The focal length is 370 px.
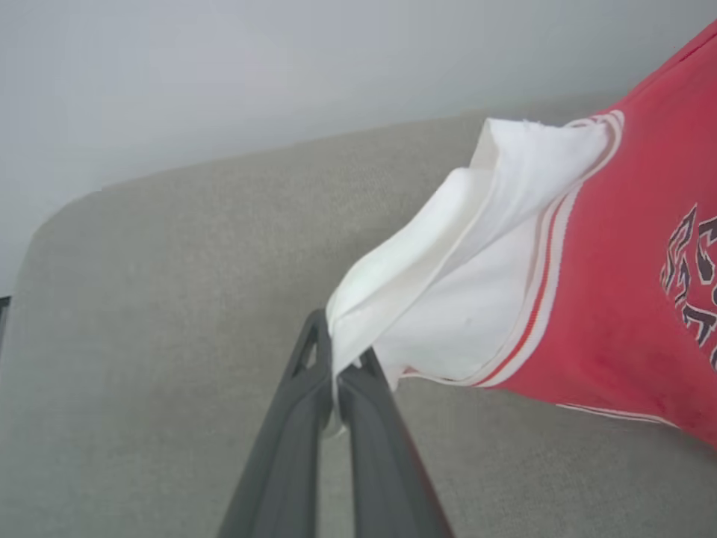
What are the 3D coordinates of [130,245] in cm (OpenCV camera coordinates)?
(-20.8, -2.1, 31.9)

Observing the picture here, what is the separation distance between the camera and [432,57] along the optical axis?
1.440 feet

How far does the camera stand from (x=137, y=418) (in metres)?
0.250

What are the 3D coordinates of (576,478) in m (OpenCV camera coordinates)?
(0.135, 0.131, 0.233)

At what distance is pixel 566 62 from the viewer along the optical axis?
1.588ft

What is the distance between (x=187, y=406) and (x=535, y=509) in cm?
23.4

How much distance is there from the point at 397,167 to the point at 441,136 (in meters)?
0.062

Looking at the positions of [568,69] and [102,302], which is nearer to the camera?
[102,302]

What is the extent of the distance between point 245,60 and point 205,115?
8.9 cm

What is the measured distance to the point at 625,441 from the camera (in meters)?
0.241

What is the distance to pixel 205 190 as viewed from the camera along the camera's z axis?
34.6cm

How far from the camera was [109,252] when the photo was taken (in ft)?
1.039

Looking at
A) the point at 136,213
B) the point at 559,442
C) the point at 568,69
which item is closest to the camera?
the point at 559,442

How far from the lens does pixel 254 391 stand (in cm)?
25.5

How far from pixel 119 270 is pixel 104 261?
0.021 metres

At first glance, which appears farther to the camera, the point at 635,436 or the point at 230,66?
the point at 230,66

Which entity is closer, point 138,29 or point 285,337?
point 285,337

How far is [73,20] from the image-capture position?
12.66 inches

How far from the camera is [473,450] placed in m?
0.238

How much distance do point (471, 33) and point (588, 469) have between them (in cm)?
44.3

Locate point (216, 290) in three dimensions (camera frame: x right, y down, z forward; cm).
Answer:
(-11.6, 1.7, 29.2)

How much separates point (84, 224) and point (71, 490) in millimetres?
231

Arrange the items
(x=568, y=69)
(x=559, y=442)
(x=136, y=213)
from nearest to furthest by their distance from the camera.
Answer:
(x=559, y=442) < (x=136, y=213) < (x=568, y=69)
